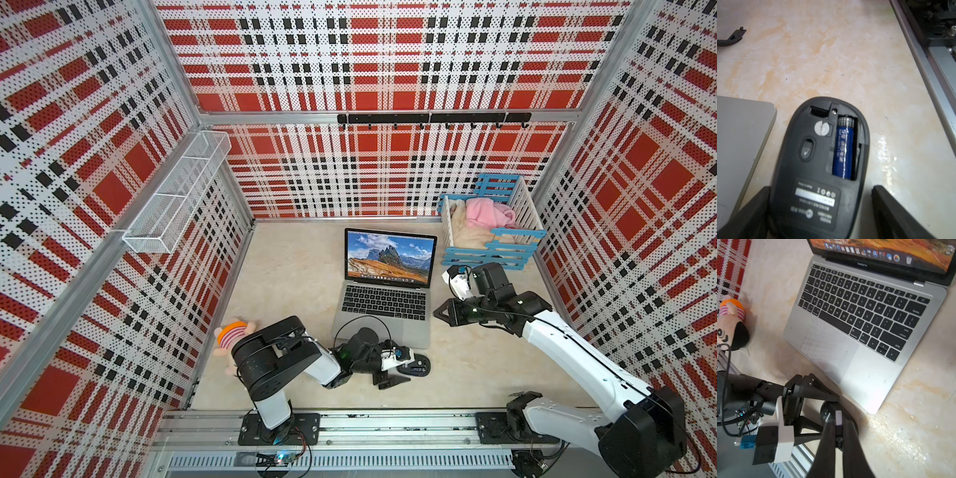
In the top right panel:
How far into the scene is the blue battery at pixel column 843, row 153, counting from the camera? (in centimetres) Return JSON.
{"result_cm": 9.3}
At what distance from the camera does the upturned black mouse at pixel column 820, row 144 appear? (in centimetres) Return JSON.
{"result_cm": 9.2}
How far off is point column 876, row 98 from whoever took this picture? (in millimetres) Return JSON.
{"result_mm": 147}
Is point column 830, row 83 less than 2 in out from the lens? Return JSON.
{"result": false}
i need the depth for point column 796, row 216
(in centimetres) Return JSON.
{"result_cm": 7.3}
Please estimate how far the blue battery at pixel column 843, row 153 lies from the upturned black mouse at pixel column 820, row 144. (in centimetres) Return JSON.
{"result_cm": 1.6}
